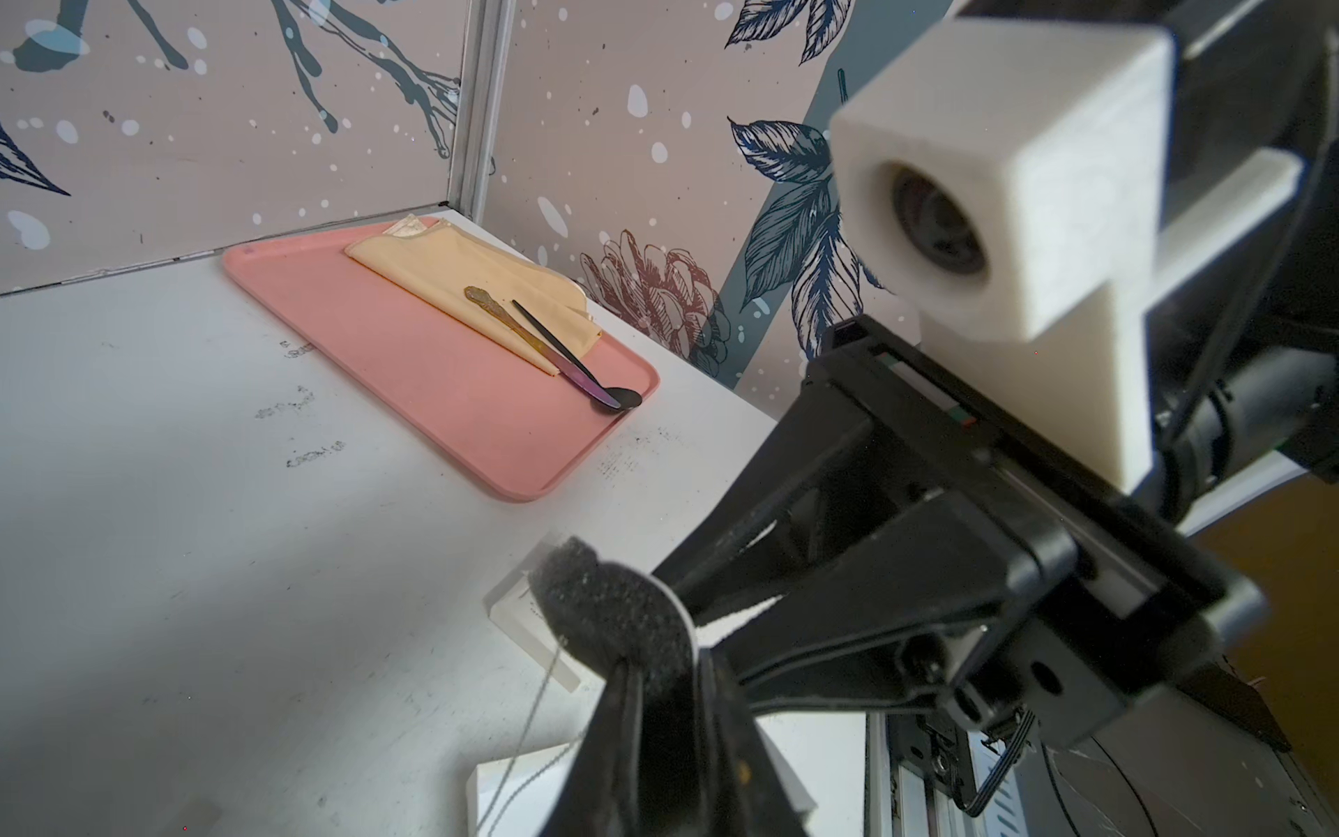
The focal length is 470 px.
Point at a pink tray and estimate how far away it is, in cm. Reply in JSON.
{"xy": [513, 423], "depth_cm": 44.8}
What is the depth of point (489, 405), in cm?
45.1
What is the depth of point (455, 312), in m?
0.518
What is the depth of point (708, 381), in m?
0.649
